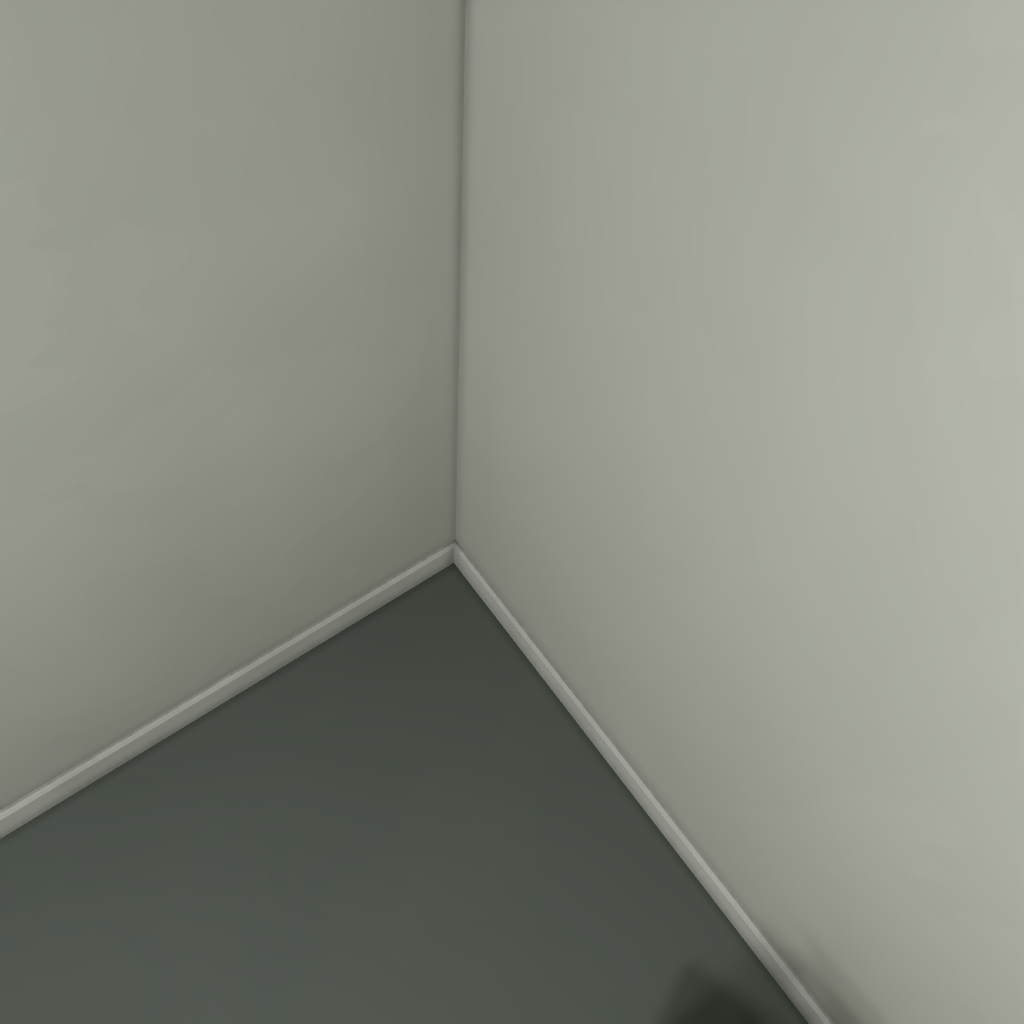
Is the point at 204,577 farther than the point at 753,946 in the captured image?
No

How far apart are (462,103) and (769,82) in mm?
521

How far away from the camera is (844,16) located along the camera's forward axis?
60.0 centimetres

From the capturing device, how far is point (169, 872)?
1.75m

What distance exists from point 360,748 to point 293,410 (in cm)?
94.4

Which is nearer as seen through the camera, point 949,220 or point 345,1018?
point 949,220

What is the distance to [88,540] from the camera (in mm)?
1251

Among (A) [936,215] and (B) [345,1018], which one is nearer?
(A) [936,215]

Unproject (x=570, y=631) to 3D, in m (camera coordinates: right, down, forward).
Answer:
(0.128, 0.262, 1.741)

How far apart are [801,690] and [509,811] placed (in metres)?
0.97

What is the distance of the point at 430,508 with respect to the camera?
1.89m

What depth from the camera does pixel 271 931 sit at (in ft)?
5.59

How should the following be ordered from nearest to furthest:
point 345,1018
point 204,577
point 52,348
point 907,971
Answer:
point 52,348, point 907,971, point 204,577, point 345,1018

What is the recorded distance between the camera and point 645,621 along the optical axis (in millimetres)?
1404

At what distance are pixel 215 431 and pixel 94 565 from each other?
12.28 inches

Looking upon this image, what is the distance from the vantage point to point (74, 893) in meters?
1.71

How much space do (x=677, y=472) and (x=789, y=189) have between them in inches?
17.41

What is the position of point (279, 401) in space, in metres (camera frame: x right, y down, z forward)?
(-0.376, -0.179, 1.287)

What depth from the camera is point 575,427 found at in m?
1.26

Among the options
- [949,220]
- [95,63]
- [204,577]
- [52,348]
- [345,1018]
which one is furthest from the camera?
[345,1018]

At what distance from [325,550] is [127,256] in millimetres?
886

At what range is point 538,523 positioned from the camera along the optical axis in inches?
62.47

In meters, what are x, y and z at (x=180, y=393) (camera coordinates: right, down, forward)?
(-0.477, -0.170, 1.144)
